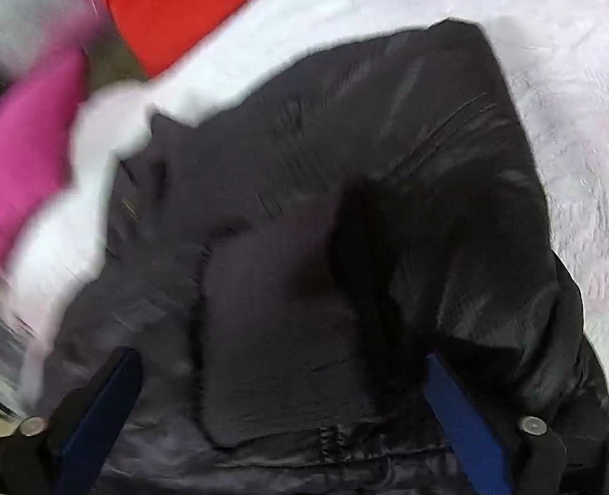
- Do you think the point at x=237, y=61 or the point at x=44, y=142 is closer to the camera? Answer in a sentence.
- Out of the point at x=237, y=61 and the point at x=44, y=142, closest to the camera is the point at x=237, y=61.
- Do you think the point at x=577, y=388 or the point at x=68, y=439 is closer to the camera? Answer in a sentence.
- Out of the point at x=577, y=388 and the point at x=68, y=439, closest to the camera is the point at x=68, y=439.
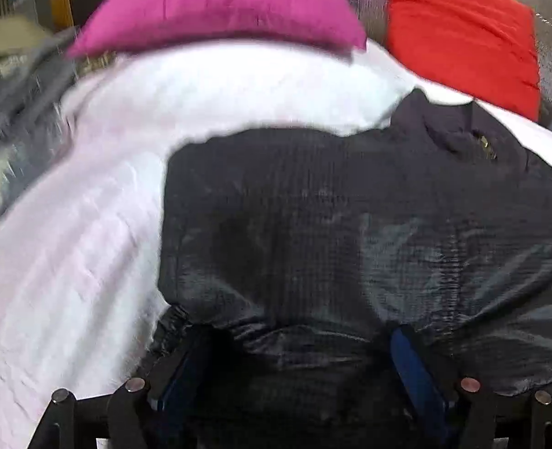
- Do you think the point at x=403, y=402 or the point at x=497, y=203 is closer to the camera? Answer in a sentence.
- Out of the point at x=403, y=402 and the point at x=497, y=203, closest to the camera is the point at x=403, y=402.
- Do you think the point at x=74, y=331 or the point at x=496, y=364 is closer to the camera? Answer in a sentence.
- Out of the point at x=74, y=331 and the point at x=496, y=364, closest to the camera is the point at x=496, y=364.
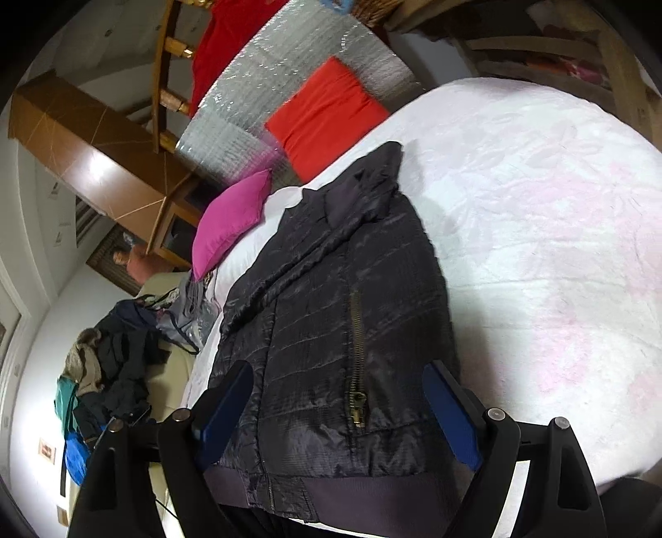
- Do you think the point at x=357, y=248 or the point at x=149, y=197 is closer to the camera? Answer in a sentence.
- Out of the point at x=357, y=248 and the point at x=149, y=197, closest to the camera is the point at x=357, y=248.
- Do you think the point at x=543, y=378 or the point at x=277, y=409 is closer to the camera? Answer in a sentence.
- Out of the point at x=543, y=378 and the point at x=277, y=409, closest to the camera is the point at x=543, y=378.
